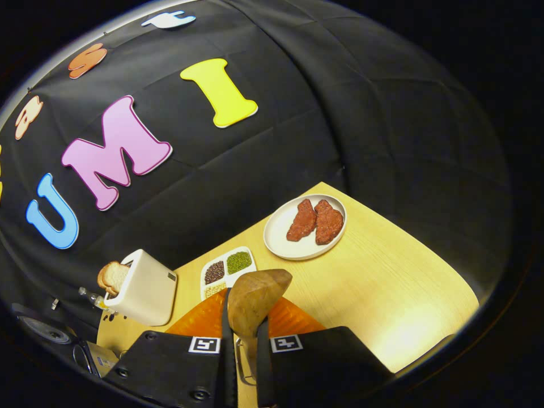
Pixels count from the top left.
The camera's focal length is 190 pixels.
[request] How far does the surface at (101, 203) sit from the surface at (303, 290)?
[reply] 26.1 in.
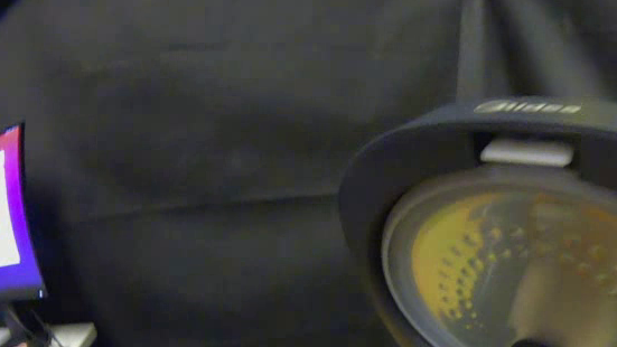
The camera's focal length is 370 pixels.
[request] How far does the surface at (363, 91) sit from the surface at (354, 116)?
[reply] 3.3 in.
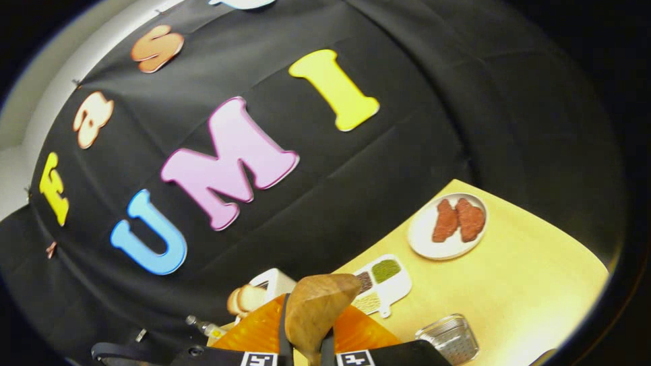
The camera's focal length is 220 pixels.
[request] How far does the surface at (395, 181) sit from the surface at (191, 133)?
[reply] 26.6 in.
